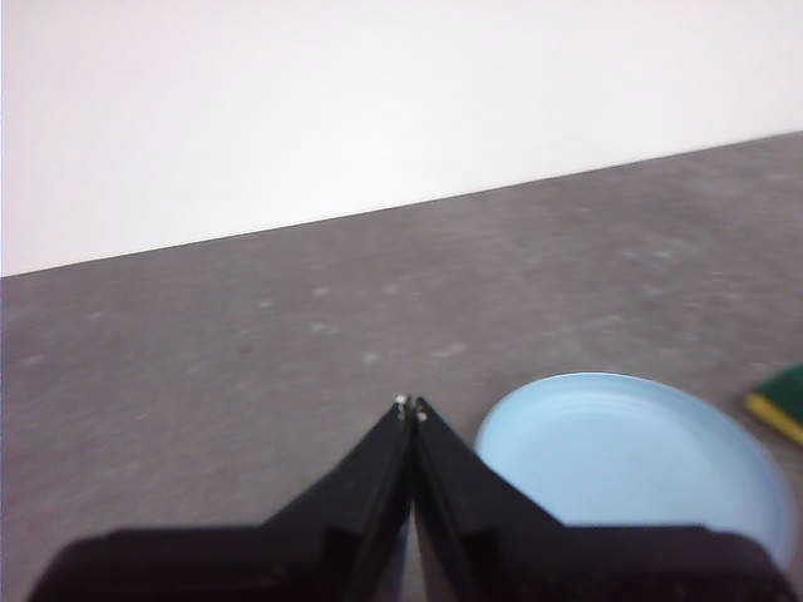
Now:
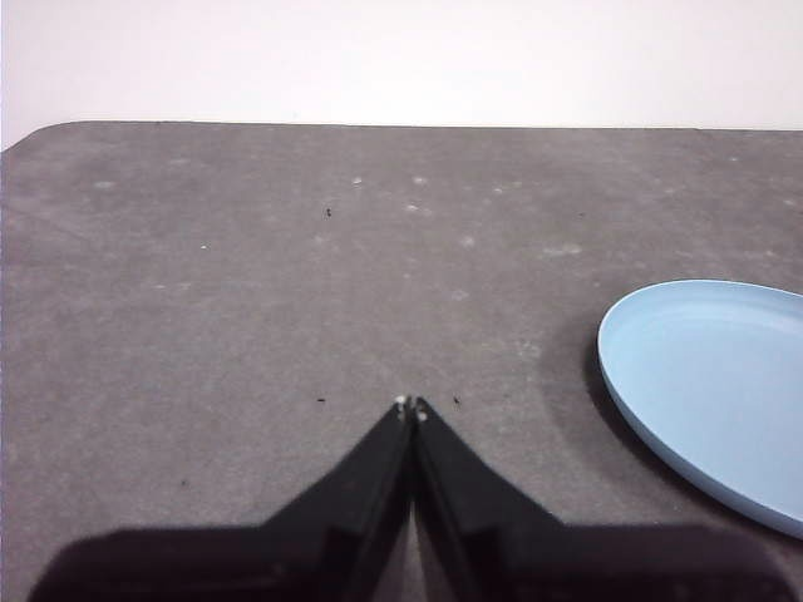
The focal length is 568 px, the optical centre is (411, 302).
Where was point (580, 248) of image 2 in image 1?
[464, 345]
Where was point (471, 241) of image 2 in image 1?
[374, 356]
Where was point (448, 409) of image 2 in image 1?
hidden
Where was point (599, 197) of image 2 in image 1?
[476, 280]
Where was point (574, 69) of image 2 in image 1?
[439, 151]
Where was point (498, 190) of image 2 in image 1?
[391, 289]
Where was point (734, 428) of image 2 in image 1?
[583, 512]
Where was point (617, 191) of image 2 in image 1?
[491, 270]
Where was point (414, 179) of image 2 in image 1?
[316, 292]
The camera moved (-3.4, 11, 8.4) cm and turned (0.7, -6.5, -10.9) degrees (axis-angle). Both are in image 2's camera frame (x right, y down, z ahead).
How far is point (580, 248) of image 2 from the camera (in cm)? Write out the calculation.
In image 1: (464, 345)
Lens distortion: small
Corrected for the turn = (464, 345) rotated by (-0.7, 6.5, 10.9) degrees = (520, 368)
Shift in y = 368 - 248 = 120 px
Pixels from centre = 368 - 302 = 66 px
Depth = (focal length × move down - pixels from centre × move ahead) / shift = (568 × 11 - 66 × 8.4) / 120 = (6248 - 554.4) / 120 = 5693.6 / 120 = 47.4 cm
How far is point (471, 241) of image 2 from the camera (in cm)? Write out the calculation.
In image 1: (374, 356)
Lens distortion: small
Corrected for the turn = (374, 356) rotated by (-0.7, 6.5, 10.9) degrees = (428, 361)
Shift in y = 361 - 241 = 120 px
Pixels from centre = 361 - 302 = 59 px
Depth = (focal length × move down - pixels from centre × move ahead) / shift = (568 × 11 - 59 × 8.4) / 120 = (6248 - 495.6) / 120 = 5752.4 / 120 = 47.9 cm
